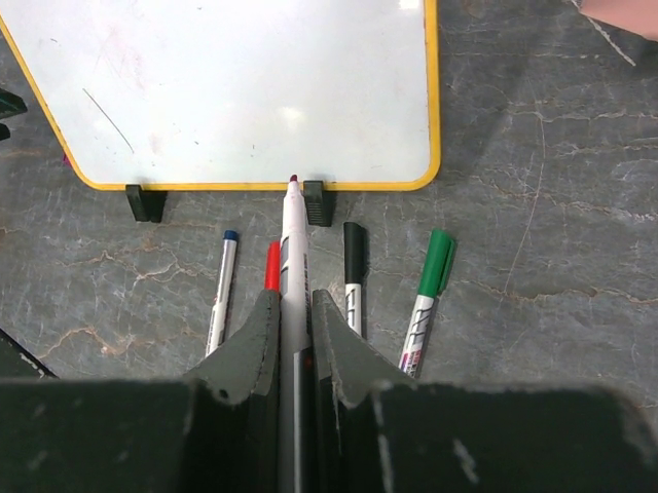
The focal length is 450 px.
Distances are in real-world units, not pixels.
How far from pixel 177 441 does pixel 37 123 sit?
0.526 metres

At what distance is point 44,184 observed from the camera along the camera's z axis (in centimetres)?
42.2

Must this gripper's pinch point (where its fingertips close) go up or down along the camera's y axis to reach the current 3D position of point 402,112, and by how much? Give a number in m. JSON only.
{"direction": "up", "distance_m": 0.093}

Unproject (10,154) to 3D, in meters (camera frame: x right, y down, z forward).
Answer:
(-0.340, -0.098, 0.451)

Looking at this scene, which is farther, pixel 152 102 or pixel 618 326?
pixel 152 102

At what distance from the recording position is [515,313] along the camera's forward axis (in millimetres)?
264

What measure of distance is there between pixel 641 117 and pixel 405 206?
143 mm

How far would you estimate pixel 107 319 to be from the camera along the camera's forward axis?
1.178 ft

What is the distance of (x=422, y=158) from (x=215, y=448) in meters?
0.240

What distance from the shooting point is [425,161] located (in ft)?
0.872

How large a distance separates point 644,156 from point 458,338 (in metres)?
0.148

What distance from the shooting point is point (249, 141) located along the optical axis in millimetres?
295

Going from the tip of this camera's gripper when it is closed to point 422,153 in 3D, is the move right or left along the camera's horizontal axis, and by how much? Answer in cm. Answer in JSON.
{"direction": "right", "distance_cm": 6.4}

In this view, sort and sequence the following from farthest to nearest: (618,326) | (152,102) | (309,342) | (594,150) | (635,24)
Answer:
(152,102) > (594,150) > (618,326) > (635,24) > (309,342)

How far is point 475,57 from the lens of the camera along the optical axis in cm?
30.8

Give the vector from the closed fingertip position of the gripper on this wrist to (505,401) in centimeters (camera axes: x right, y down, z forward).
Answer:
(2.3, -0.6, -11.5)

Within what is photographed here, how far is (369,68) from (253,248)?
15.2 cm

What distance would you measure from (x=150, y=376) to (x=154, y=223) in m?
0.124

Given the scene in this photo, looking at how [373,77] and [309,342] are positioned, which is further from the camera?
[373,77]

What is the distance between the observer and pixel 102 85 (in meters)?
0.304

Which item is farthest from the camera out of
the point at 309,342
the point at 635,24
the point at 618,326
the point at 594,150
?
the point at 594,150

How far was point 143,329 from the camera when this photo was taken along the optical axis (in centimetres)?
34.5

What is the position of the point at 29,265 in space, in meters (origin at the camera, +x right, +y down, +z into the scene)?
(-0.287, 0.018, 0.405)

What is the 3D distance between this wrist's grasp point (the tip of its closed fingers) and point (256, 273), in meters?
0.180

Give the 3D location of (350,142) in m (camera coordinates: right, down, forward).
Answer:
(0.012, -0.064, 0.273)

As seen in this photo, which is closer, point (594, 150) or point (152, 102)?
point (594, 150)

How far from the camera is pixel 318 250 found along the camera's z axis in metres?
0.312
